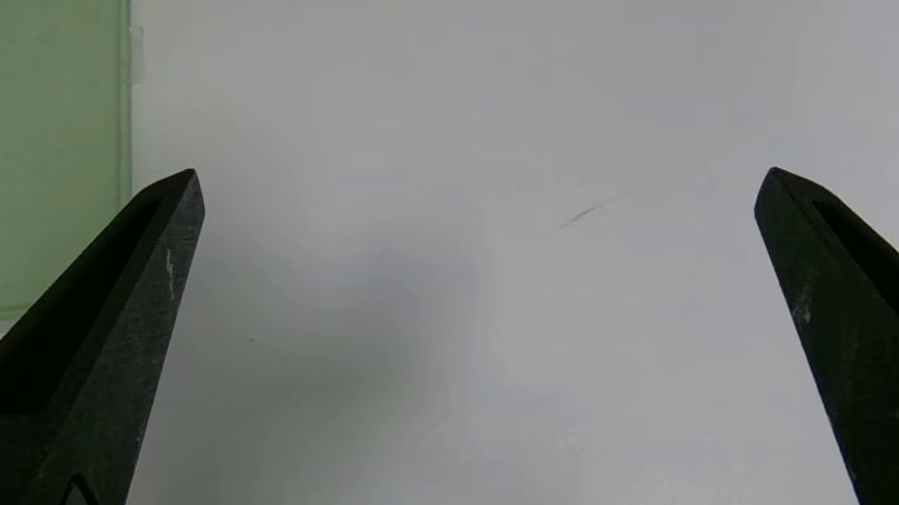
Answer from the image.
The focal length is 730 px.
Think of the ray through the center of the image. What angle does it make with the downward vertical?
16 degrees.
